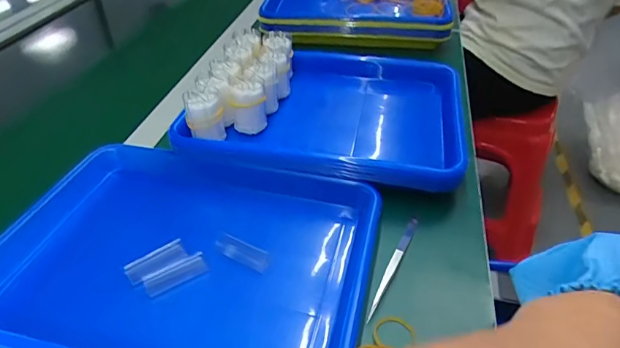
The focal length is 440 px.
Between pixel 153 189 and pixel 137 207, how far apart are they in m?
0.026

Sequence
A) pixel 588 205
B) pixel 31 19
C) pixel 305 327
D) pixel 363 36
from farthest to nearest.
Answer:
1. pixel 31 19
2. pixel 588 205
3. pixel 363 36
4. pixel 305 327

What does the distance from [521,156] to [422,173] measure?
35.22 inches

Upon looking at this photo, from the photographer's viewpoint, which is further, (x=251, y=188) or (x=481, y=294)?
(x=481, y=294)

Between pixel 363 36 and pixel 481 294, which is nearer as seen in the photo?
pixel 481 294

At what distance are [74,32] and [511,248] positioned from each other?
2.465 metres

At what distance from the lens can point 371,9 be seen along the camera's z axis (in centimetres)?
90.5

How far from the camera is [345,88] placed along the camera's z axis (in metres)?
0.659

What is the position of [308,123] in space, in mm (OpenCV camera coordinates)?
(-2, -69, 605)

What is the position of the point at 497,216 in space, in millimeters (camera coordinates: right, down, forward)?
(580, 130, 1361)

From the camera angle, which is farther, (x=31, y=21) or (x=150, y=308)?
(x=31, y=21)

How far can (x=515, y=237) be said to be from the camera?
55.98 inches

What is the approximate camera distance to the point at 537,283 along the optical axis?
0.312 m

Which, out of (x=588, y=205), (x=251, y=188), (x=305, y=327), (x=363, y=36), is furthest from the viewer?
(x=588, y=205)

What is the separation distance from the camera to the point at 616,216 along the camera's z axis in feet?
5.417

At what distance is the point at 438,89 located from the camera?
652mm

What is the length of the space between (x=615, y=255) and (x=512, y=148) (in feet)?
3.301

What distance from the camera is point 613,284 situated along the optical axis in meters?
0.235

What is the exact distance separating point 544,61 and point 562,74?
98mm

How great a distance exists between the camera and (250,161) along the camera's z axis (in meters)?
0.484

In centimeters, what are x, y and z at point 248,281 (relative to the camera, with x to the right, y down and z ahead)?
(-5.5, 9.6, 39.3)

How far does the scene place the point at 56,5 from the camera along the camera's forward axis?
2.054 metres

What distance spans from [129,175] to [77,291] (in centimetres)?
14.2
